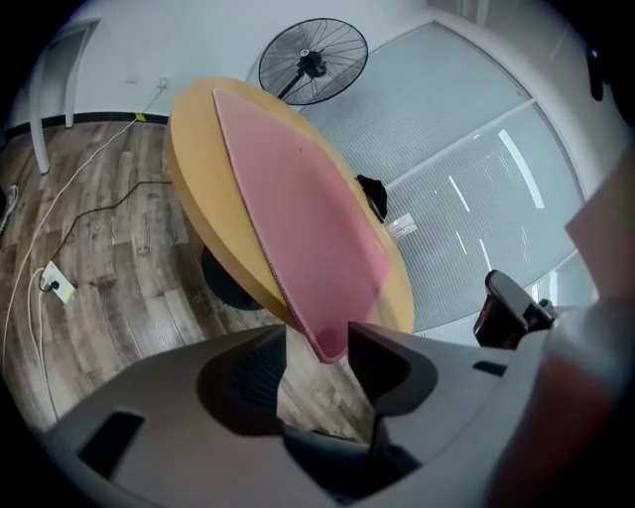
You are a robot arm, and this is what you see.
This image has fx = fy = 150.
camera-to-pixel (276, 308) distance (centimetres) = 10.2
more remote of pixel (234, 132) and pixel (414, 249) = pixel (414, 249)
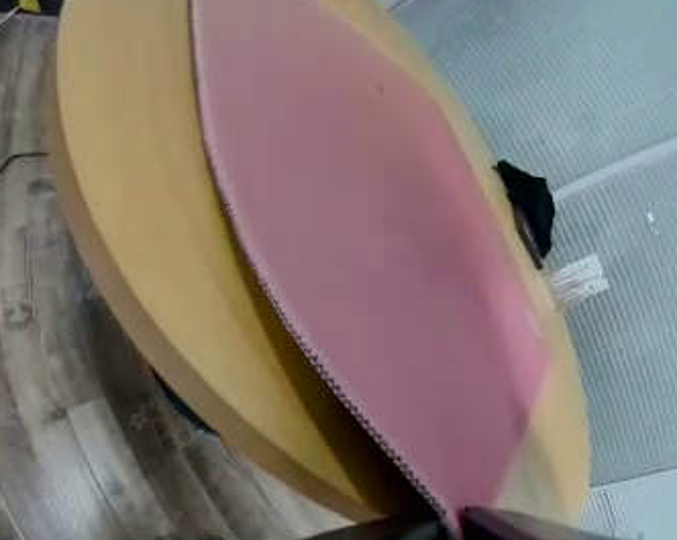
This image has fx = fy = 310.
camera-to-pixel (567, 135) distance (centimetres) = 79.4
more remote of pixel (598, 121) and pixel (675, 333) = pixel (598, 121)
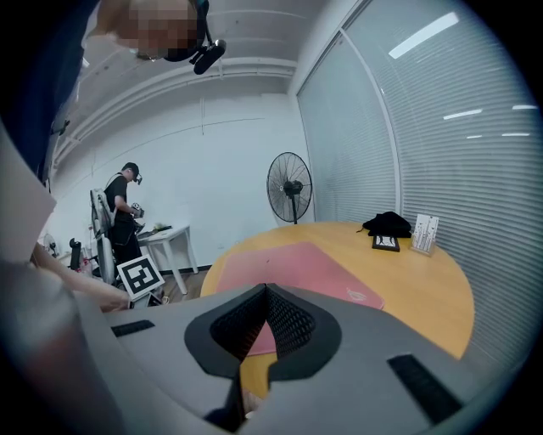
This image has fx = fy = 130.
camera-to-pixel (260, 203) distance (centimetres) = 169.4
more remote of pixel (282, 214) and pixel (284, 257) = pixel (282, 214)
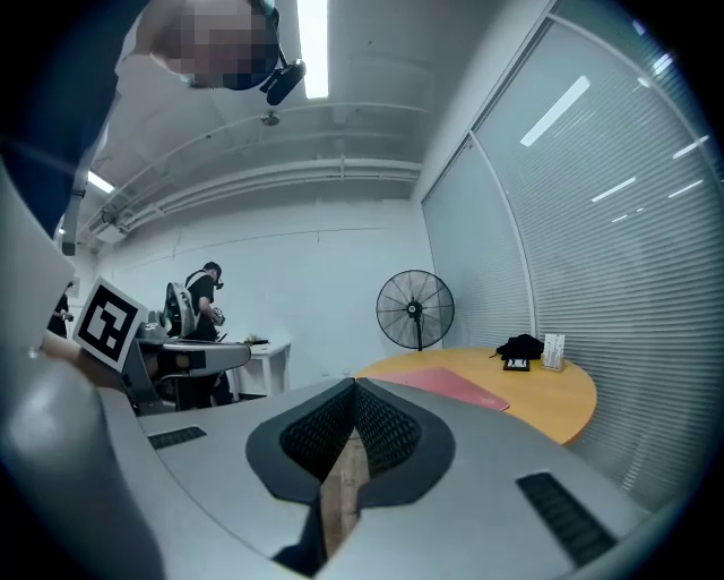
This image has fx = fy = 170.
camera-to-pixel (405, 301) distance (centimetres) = 166.0
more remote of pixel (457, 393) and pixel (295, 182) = pixel (295, 182)
